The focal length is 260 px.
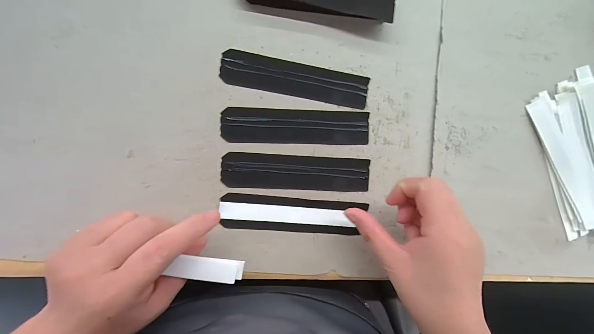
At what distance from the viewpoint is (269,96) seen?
0.804ft

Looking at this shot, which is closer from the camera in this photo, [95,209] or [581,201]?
[95,209]

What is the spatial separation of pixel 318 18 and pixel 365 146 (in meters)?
0.13

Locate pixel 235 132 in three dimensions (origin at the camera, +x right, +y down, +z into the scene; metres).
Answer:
(-0.056, -0.032, 0.240)

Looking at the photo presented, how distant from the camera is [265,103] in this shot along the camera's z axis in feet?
0.80

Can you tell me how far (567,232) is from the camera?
0.970 ft

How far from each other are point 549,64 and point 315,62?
0.27 meters

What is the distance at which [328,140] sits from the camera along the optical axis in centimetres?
25.3

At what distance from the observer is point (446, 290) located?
18.7cm

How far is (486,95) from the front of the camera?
284 mm

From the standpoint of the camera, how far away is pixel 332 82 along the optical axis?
254 millimetres

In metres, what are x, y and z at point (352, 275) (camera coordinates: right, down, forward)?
(0.053, 0.104, 0.252)

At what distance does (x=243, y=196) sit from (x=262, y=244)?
4.7 cm

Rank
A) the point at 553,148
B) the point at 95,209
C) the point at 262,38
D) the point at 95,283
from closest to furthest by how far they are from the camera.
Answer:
the point at 95,283, the point at 95,209, the point at 262,38, the point at 553,148

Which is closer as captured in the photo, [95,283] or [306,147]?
[95,283]

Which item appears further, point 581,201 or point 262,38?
point 581,201

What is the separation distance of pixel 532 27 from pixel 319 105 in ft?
0.86

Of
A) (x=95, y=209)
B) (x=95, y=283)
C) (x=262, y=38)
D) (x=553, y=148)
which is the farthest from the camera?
(x=553, y=148)

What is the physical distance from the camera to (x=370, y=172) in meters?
0.26

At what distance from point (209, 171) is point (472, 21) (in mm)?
313

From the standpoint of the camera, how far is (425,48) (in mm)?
270

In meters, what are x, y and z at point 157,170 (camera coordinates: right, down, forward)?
(-0.121, 0.003, 0.228)

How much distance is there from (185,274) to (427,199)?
185 mm
